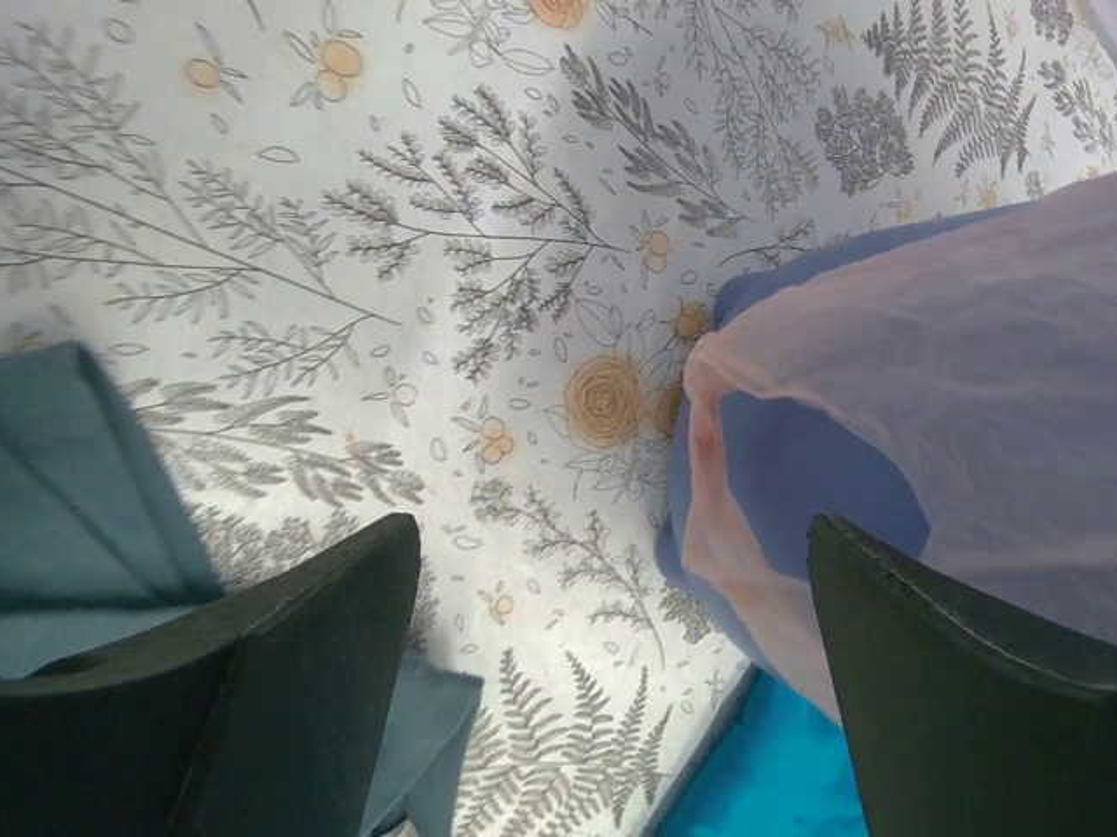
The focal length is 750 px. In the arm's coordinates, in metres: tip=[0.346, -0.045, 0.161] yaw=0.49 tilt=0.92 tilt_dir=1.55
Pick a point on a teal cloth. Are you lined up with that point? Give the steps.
Teal cloth: at (46, 558)
Spot straight below the gripper: (399, 441)
Offset right in the image ≈ -0.104 m
Offset up in the image ≈ -0.025 m
Image right, in the arm's axes = (cos(yaw), sin(yaw)) = (cos(0.49), sin(0.49)) = (0.882, 0.471)
Image up, in the arm's axes = (-sin(yaw), cos(yaw)) = (-0.471, 0.882)
Move = offset right × image right + offset up × image up = -0.104 × (0.882, 0.471) + (-0.025) × (-0.471, 0.882) = (-0.080, -0.071) m
Goal = tip + move = (0.346, -0.045) + (-0.080, -0.071) = (0.266, -0.116) m
Length of the move = √((-0.080)² + (-0.071)²) = 0.107 m
Lined up (within 0.02 m)? 0.107 ≥ 0.02, so no
